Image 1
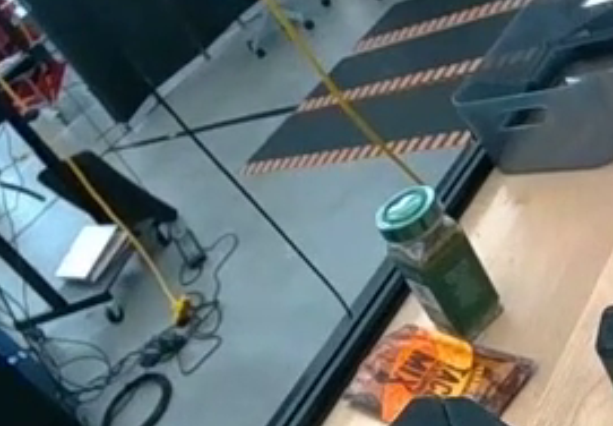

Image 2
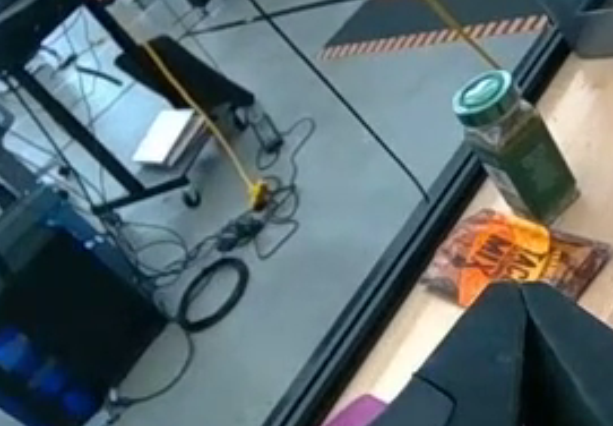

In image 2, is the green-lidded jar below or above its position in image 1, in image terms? above
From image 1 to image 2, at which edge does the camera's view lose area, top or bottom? top
